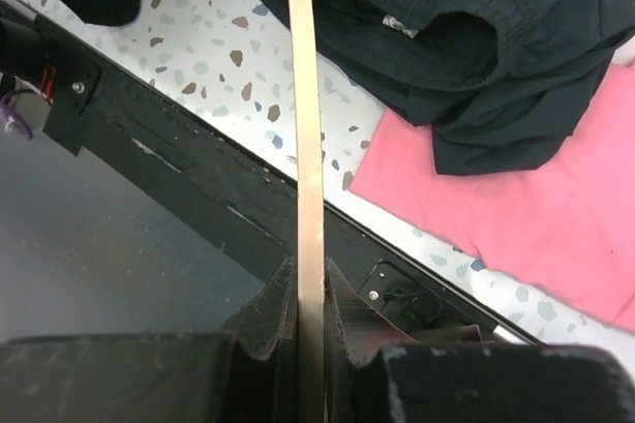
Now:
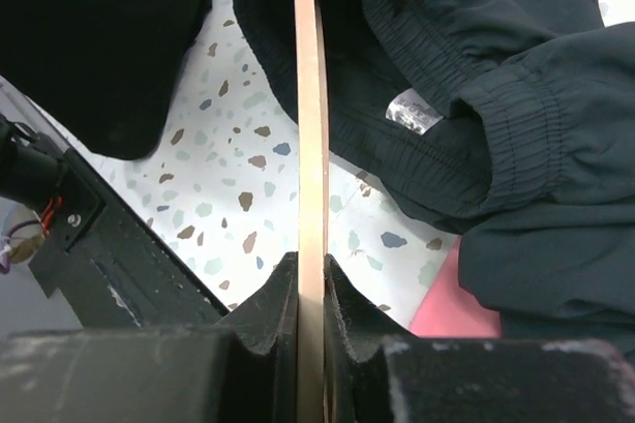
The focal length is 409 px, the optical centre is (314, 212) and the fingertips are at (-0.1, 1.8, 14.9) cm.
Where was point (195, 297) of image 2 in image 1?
[211, 138]
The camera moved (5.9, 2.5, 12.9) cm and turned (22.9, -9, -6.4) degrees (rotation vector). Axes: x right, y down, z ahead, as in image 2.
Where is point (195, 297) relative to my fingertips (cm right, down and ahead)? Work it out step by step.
Match in image 1: (211, 138)
Lens distortion: small
Without the rotation = (211, 138) rotated by (-22.9, 9, 6.4) degrees = (277, 296)
Parallax in x = 277 - 195 = 82 px
Pixels from centre = 277 - 314 = -37 px
Depth = (focal length · move right - pixels from centre · move ahead) / parallax = (409 · 5.9 - (-37) · 12.9) / 82 = (2413.1 - (-477.3)) / 82 = 2890.4 / 82 = 35.2 cm
Right of the camera = (x - centre x) · depth / focal length = (195 - 314) · 35.2 / 409 = -10.2 cm
Down from the camera = (y - centre y) · depth / focal length = (297 - 212) · 35.2 / 409 = 7.3 cm
From the fingertips = (right, down, depth) - fingertips = (-10.2, 7.3, 35.2) - (-0.1, 1.8, 14.9) = (-10.1, 5.5, 20.3) cm
Would the fingertips close on that exact spot? no
